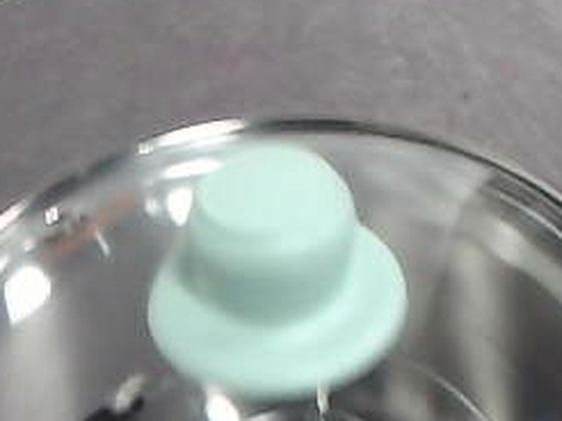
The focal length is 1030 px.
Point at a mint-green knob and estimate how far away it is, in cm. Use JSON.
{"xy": [275, 296], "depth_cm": 18.5}
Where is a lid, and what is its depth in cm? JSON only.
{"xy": [366, 348], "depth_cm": 18.9}
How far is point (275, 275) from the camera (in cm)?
18.2
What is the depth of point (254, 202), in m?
0.185
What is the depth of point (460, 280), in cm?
26.4
